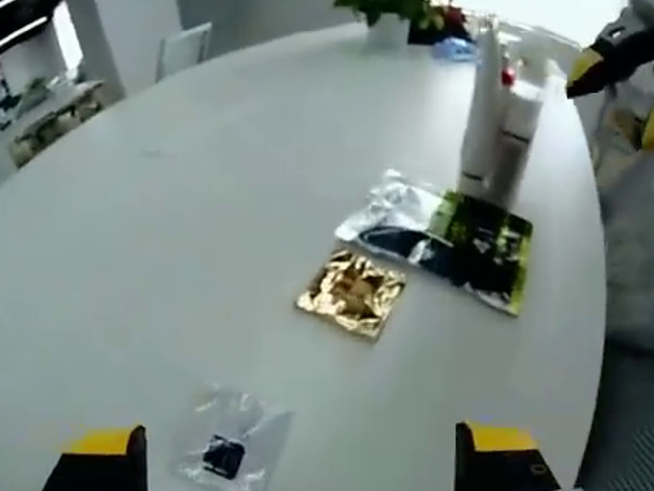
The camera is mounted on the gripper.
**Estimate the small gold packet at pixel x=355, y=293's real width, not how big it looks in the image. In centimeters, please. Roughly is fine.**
Maybe 6 centimeters.

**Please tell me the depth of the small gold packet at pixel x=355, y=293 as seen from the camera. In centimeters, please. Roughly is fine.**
23 centimeters from the camera.

